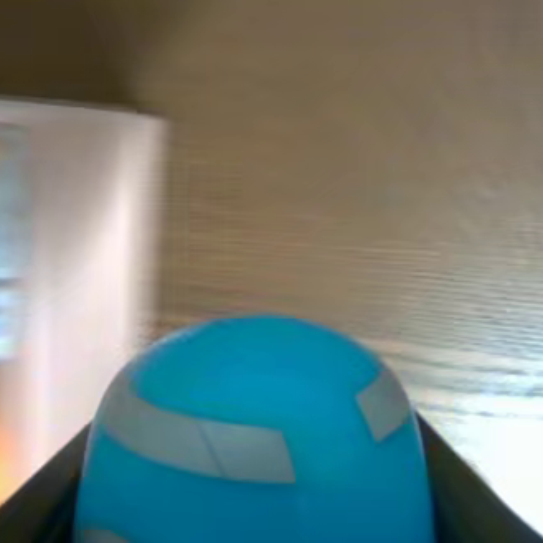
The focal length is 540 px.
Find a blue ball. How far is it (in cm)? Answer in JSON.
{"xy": [254, 444], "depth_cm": 6.1}
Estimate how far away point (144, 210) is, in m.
0.224
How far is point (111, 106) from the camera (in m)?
0.218
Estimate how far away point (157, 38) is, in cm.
20.8
